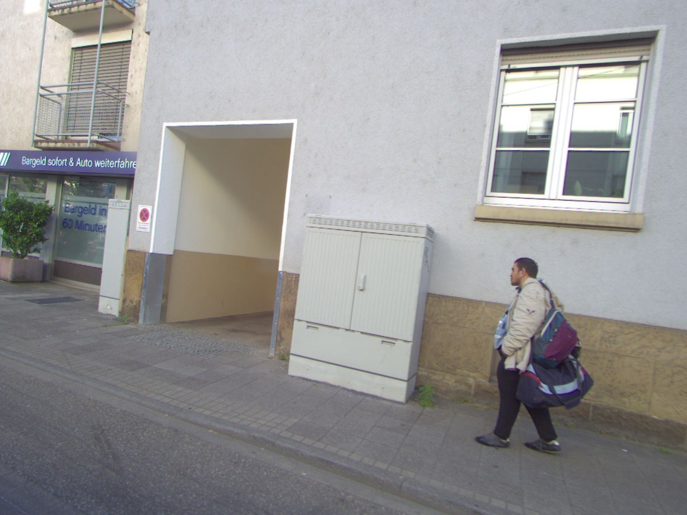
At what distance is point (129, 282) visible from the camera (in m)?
6.64

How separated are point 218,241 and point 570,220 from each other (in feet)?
19.5

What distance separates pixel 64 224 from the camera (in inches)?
376

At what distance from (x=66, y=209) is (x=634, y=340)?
35.8ft

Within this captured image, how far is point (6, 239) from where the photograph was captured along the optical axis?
8748 millimetres

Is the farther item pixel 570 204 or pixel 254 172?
pixel 254 172

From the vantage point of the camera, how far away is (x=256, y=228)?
9302mm

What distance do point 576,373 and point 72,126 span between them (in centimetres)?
1068

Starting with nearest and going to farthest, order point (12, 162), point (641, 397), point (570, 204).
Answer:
point (641, 397) → point (570, 204) → point (12, 162)

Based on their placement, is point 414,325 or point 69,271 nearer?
point 414,325

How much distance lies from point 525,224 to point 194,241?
538 cm

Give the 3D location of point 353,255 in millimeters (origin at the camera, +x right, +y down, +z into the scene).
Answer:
(104, -23, 4728)

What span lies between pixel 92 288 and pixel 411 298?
7.70 meters

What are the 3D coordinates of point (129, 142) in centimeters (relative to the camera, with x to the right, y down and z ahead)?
(-453, -234, 877)

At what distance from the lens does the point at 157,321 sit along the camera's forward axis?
262 inches

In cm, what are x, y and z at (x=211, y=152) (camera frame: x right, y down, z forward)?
(-242, -183, 766)

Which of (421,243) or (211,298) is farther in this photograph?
(211,298)

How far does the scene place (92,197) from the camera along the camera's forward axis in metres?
10.4

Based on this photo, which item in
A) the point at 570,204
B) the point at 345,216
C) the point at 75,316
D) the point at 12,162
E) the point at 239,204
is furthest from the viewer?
the point at 12,162

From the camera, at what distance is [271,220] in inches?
388

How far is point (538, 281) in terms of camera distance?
143 inches

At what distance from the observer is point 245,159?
865cm

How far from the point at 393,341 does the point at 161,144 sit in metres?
4.73
